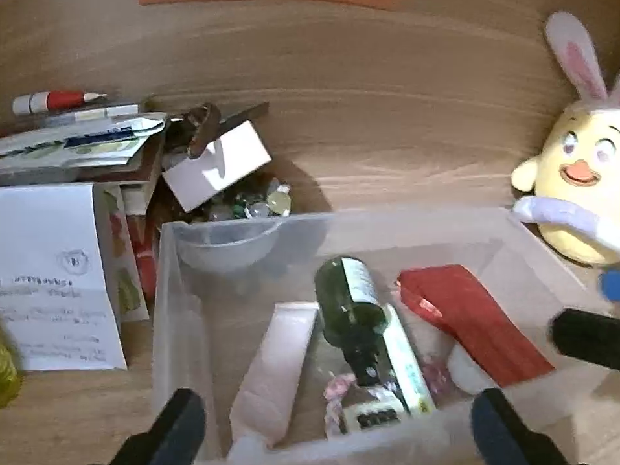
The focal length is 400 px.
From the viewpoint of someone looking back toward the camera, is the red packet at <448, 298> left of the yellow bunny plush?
no
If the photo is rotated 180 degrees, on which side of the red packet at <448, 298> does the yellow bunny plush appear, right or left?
left
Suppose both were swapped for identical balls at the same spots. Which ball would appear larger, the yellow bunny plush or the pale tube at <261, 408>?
the pale tube
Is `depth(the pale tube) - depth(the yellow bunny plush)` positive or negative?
negative
